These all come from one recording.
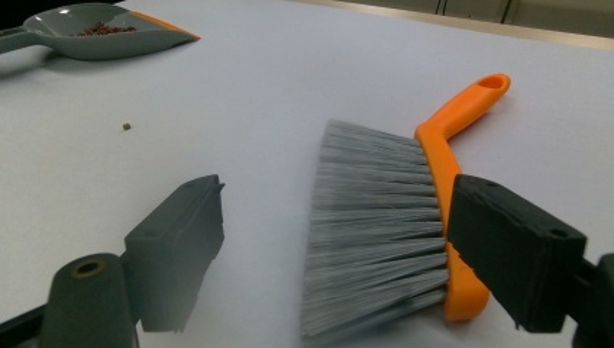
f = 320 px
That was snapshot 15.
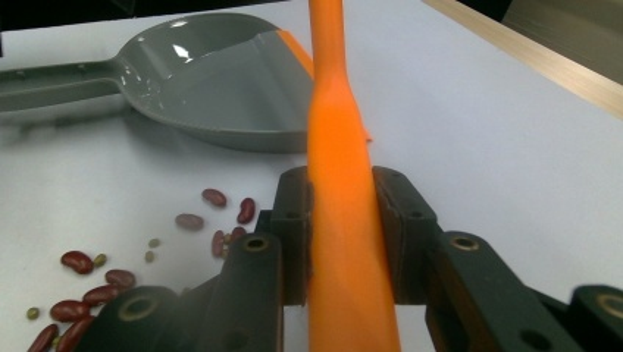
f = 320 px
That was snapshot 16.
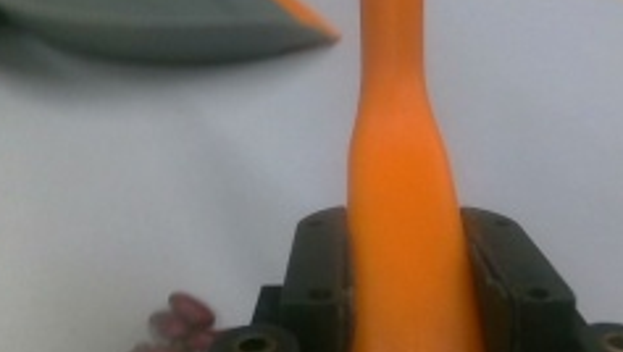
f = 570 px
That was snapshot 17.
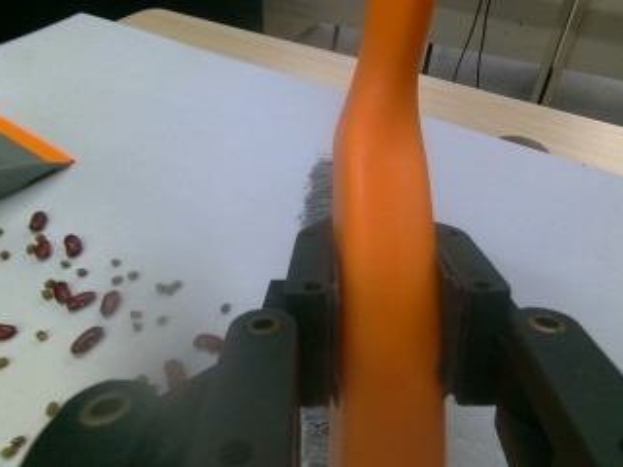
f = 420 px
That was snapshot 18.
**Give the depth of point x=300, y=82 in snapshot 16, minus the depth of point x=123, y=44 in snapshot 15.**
-7.2 cm

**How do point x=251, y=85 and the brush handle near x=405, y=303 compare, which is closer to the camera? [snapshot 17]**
the brush handle near x=405, y=303

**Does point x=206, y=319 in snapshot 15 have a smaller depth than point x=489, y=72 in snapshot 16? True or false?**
true

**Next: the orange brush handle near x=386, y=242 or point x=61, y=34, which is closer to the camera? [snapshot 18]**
the orange brush handle near x=386, y=242

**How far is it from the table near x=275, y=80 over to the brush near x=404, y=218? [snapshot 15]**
roughly 19.2 cm

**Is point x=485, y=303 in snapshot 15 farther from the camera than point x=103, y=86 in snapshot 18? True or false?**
false

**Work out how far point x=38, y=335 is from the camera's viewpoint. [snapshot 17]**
roughly 16.9 cm

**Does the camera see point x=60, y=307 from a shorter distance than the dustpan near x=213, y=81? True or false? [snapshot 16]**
true

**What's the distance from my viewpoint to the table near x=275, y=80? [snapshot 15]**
roughly 29.2 cm

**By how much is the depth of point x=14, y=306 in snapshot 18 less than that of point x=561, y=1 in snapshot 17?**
10.9 cm

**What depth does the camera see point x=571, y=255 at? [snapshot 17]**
roughly 20.2 cm

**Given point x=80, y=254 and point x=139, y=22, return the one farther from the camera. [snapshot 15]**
point x=139, y=22

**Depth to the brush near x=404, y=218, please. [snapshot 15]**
roughly 15.3 cm

